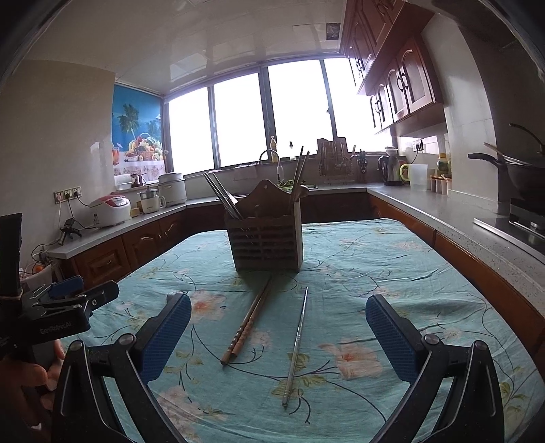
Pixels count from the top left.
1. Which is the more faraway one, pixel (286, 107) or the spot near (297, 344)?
Pixel (286, 107)
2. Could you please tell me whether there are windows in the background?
Yes, there are large, bright windows in the background.
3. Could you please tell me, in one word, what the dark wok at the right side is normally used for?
Cooking
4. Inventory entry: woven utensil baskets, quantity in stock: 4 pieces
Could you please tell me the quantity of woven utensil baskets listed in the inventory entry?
The inventory entry lists 4 pieces.
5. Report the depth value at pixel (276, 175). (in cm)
195.0 cm
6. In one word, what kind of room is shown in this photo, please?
Kitchen
